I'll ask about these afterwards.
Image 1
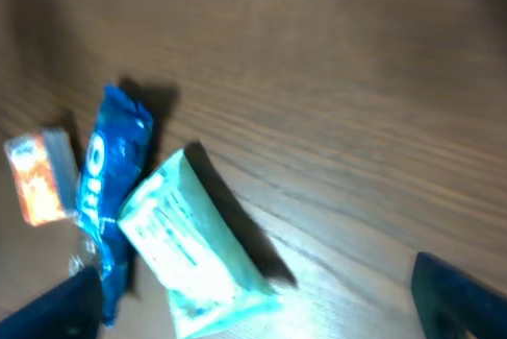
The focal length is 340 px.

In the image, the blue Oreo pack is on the left.
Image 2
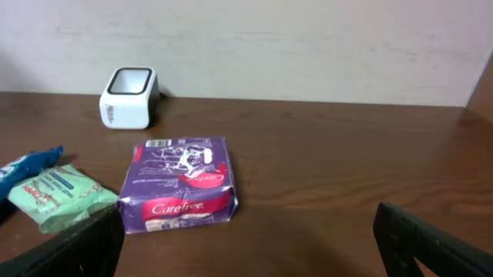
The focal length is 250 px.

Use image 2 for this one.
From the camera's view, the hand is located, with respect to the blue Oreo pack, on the right.
